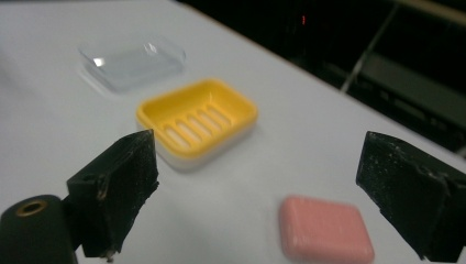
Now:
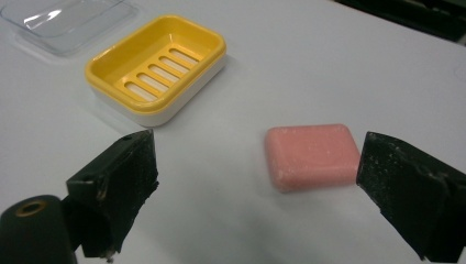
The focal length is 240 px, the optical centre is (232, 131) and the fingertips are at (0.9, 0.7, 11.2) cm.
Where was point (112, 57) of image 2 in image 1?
[160, 102]
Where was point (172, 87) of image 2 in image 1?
[204, 139]
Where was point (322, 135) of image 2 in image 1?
[336, 212]
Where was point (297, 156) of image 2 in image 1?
[311, 227]
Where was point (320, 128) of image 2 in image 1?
[334, 205]
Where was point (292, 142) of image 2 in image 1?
[308, 212]
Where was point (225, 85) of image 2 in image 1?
[250, 148]
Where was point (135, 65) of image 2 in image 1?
[177, 113]
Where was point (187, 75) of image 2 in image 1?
[219, 132]
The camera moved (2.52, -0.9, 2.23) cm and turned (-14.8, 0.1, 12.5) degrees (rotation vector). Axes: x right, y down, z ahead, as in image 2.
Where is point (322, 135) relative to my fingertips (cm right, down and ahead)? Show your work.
In image 1: (336, 212)
Lens distortion: small
With the camera's turn undone = (336, 212) rotated by (14.8, -0.1, -12.5) degrees = (339, 125)
Parallax in x = 339 − 322 = 17 px
Pixels from centre = 339 − 232 = 107 px
Depth = (focal length × move right − pixels from centre × move ahead) ÷ parallax = (240 × 2.52 − 107 × 2.23) ÷ 17 = (604.8 − 238.61) ÷ 17 = 366.19 ÷ 17 = 21.5 cm
Right of the camera = (x − centre x) × depth ÷ focal length = (322 − 232) × 21.5 ÷ 240 = 8.1 cm
Down from the camera = (y − centre y) × depth ÷ focal length = (135 − 131) × 21.5 ÷ 240 = 0.4 cm
Offset = (right, down, depth) − fingertips = (8.1, 0.4, 21.5) − (0.9, 0.7, 11.2) = (7.2, -0.3, 10.3) cm
Is that point where the fingertips would close? no
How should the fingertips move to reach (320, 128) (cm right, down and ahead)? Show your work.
In image 1: (334, 205)
Lens distortion: small
With the camera's turn undone = (334, 205) rotated by (14.8, -0.1, -12.5) degrees = (337, 119)
Parallax in x = 337 − 320 = 17 px
Pixels from centre = 337 − 232 = 105 px
Depth = (focal length × move right − pixels from centre × move ahead) ÷ parallax = (240 × 2.52 − 105 × 2.23) ÷ 17 = (604.8 − 234.15) ÷ 17 = 370.65 ÷ 17 = 21.8 cm
Right of the camera = (x − centre x) × depth ÷ focal length = (320 − 232) × 21.8 ÷ 240 = 8.0 cm
Down from the camera = (y − centre y) × depth ÷ focal length = (128 − 131) × 21.8 ÷ 240 = -0.3 cm
Offset = (right, down, depth) − fingertips = (8.0, -0.3, 21.8) − (0.9, 0.7, 11.2) = (7.1, -1.0, 10.6) cm
Is that point where the fingertips would close? no
